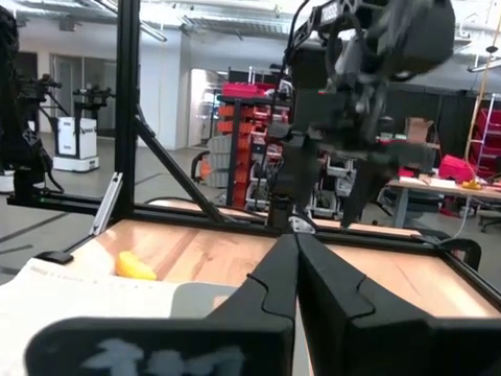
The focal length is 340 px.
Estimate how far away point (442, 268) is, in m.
0.65
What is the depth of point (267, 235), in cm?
72.1
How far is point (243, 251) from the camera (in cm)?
63.7
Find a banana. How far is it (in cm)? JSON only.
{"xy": [130, 267], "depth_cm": 48.3}
